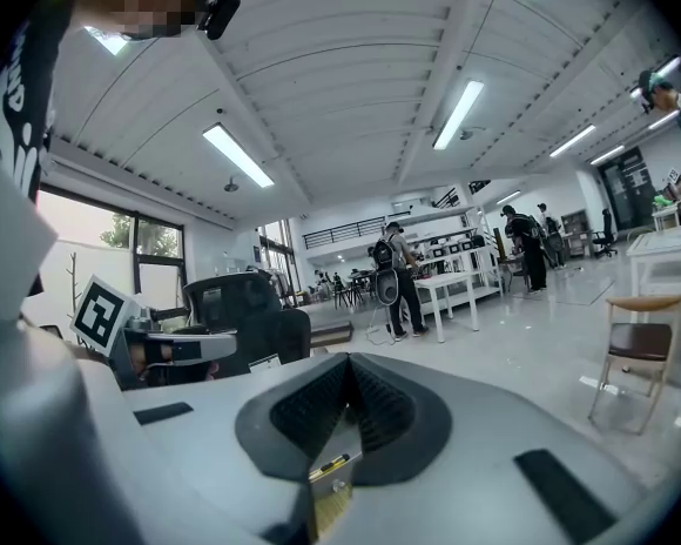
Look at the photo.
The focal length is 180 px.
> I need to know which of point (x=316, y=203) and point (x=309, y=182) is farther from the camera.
Point (x=316, y=203).
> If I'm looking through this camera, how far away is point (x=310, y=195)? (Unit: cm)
351 cm.
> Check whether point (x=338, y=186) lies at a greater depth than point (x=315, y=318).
No.
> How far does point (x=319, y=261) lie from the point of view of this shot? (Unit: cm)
443 cm.
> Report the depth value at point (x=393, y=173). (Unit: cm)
325 cm.
